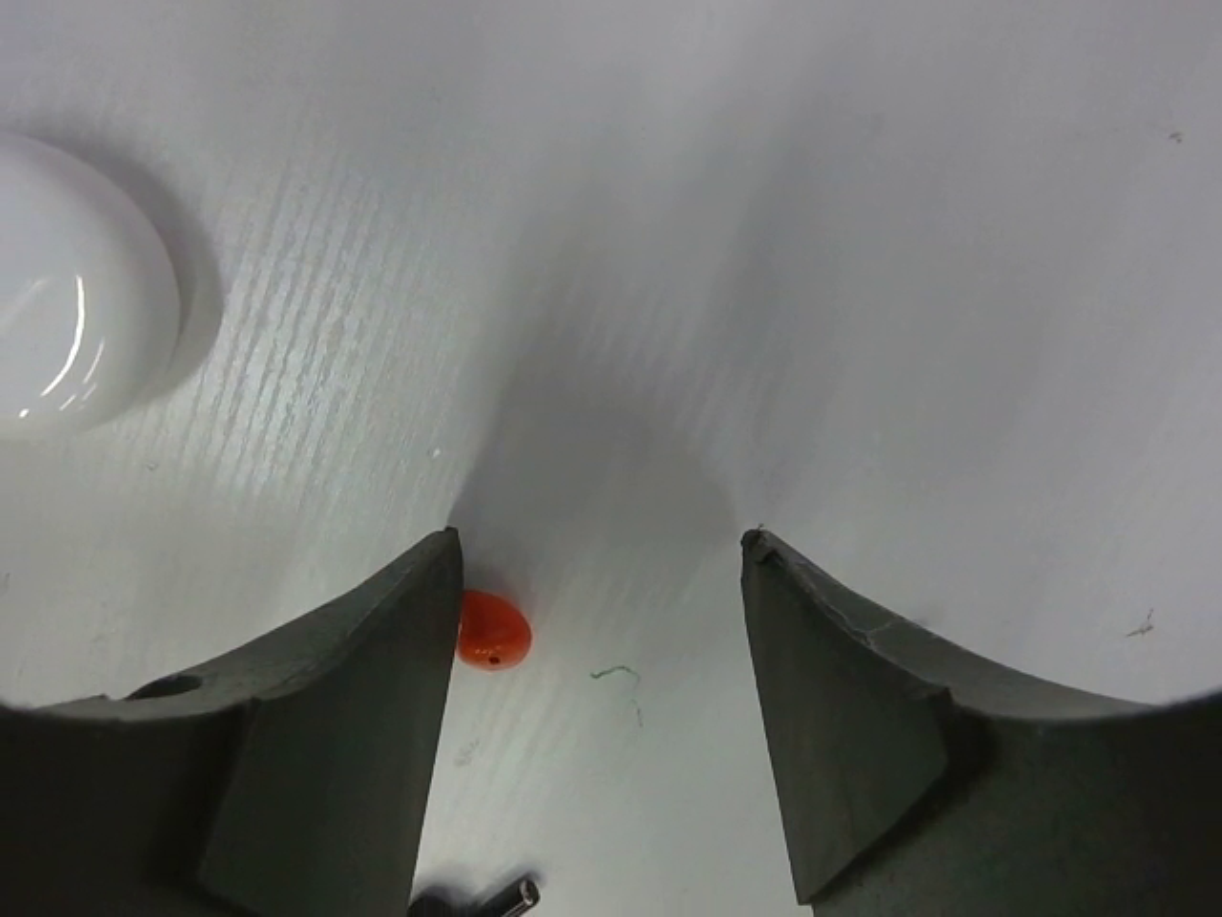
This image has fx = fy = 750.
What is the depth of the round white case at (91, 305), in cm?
12.3
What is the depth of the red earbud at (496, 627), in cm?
15.4
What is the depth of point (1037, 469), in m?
0.160
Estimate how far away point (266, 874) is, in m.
0.068
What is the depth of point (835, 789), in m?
0.091
